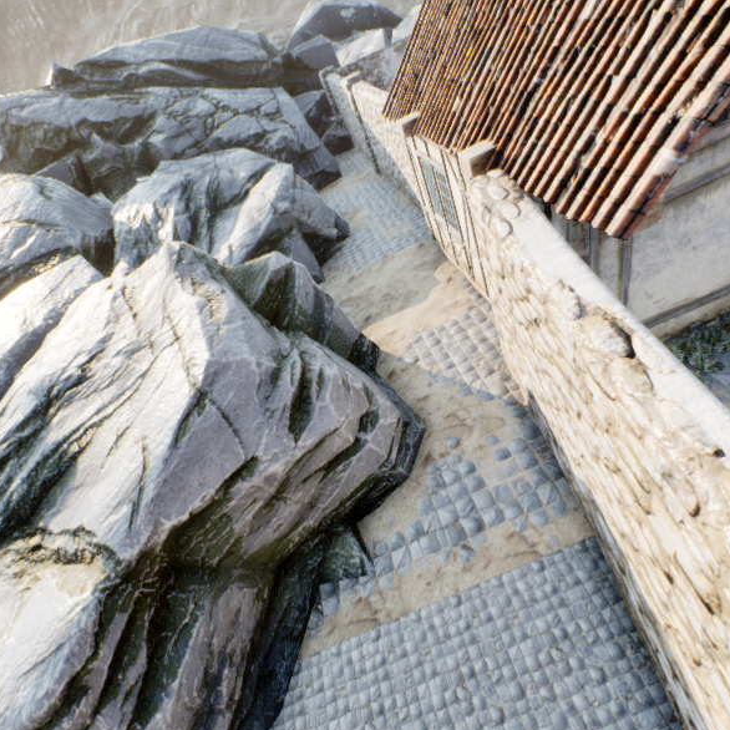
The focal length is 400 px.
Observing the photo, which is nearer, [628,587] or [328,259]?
[628,587]

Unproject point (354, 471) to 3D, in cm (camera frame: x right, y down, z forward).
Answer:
(-13, 133, 501)

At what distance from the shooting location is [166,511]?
3696 mm

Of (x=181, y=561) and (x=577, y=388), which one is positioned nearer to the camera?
(x=577, y=388)

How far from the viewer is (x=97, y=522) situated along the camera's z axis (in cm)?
394

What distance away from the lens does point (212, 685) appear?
403 centimetres

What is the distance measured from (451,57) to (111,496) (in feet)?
25.3

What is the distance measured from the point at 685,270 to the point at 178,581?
670 centimetres

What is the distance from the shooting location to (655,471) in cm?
212

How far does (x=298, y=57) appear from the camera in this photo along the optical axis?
18.9 metres

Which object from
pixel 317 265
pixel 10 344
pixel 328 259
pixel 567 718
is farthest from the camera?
pixel 328 259

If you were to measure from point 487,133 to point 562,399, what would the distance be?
3.60 meters

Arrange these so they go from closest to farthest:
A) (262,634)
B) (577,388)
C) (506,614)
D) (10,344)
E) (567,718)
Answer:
(577,388)
(567,718)
(506,614)
(262,634)
(10,344)

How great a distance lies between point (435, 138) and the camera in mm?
6285

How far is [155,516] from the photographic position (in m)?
3.65

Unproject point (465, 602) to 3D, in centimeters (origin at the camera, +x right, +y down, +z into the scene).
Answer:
(112, 264, 446)

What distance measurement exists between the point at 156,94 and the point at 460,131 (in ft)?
53.8

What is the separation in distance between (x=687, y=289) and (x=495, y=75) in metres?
3.70

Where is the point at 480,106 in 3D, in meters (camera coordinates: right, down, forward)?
(1.56, -3.48, 5.26)

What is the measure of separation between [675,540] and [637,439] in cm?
55

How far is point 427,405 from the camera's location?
259 inches

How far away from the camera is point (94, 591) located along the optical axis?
3507mm

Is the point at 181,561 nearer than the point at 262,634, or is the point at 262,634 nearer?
the point at 181,561
